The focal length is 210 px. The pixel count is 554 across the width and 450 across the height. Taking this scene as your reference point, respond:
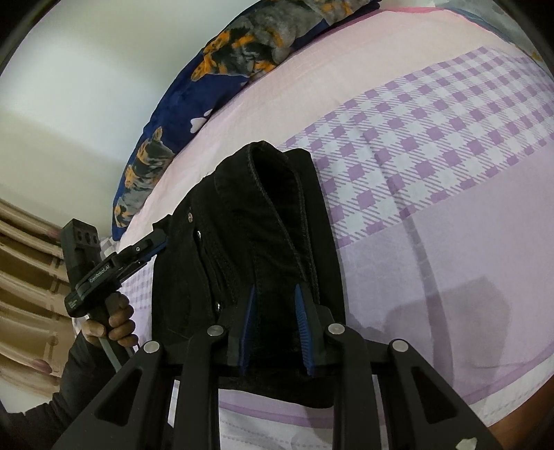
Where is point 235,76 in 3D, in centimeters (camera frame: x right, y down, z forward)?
(-7.8, -30.4, 32.2)

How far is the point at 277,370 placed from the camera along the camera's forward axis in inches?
5.04

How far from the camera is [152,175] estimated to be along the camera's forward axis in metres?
0.485

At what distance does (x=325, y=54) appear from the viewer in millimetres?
238

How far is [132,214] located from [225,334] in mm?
667

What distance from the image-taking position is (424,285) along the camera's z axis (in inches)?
3.93

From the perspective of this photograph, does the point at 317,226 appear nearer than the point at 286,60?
Yes

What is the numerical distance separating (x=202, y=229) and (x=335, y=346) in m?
0.152

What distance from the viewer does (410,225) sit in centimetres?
11.6

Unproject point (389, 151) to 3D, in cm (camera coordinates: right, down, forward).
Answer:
(8.8, -6.5, 13.9)

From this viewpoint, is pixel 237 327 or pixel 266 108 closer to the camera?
pixel 237 327

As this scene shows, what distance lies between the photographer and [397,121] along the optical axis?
14.0 cm

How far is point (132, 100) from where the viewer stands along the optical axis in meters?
0.406

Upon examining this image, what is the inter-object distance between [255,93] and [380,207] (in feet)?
1.044

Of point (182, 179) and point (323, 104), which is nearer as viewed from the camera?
point (323, 104)

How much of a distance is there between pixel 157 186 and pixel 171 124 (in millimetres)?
187

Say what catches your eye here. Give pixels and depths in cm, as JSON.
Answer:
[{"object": "pants", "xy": [263, 222], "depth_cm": 15.1}]

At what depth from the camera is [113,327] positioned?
200 millimetres
